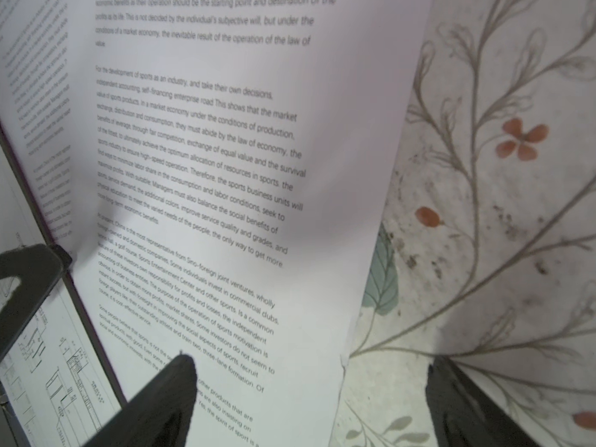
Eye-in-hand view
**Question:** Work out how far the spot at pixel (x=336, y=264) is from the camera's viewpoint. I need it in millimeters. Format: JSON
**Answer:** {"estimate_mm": 113}

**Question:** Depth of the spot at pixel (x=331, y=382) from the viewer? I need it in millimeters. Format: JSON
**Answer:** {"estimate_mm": 123}

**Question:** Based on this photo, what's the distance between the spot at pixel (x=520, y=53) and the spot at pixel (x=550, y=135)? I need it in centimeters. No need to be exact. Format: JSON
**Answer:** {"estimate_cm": 2}

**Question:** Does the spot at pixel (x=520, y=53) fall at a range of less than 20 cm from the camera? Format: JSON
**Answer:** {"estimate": true}

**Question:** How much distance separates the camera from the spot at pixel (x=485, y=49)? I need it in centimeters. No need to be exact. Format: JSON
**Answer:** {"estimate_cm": 8}

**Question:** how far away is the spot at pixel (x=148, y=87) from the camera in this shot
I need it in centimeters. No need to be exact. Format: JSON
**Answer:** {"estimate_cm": 15}

